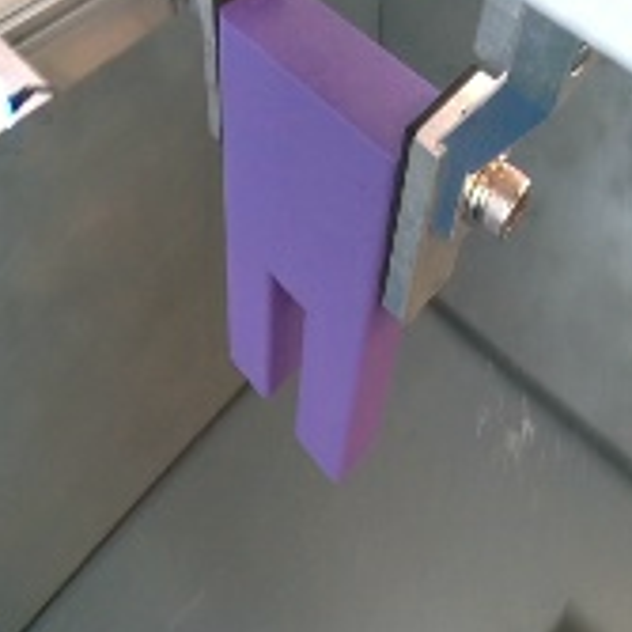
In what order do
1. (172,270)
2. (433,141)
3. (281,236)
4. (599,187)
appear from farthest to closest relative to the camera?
(599,187), (172,270), (281,236), (433,141)

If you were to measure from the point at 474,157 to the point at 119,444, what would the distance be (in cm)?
35.9

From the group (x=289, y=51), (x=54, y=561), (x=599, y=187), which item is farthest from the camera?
(x=599, y=187)

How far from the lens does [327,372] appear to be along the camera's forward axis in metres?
0.169

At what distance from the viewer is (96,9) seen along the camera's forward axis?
79.7 centimetres

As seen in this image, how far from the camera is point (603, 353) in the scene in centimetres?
45.7

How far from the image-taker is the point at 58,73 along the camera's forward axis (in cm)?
80.9

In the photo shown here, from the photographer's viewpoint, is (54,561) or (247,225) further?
(54,561)

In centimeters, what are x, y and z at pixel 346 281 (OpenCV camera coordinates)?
(0.7, -0.6, 14.4)

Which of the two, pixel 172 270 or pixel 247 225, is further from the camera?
pixel 172 270

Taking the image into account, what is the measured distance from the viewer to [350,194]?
0.422 ft

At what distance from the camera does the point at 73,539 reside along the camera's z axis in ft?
1.292

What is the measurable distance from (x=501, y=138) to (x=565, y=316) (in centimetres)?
40.2

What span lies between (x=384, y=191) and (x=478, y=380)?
39.3 cm

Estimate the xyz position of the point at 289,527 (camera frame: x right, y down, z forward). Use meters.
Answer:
(-0.019, 0.114, 0.424)

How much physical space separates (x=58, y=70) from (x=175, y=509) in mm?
588

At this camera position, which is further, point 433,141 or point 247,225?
point 247,225

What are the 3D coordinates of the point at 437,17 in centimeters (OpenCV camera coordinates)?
(10.5, -19.6, 52.1)

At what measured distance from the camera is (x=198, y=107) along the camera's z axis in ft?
1.460

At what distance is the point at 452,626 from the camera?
397 millimetres

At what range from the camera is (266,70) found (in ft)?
0.436

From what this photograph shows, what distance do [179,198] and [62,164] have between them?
85 mm

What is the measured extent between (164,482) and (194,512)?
30 mm
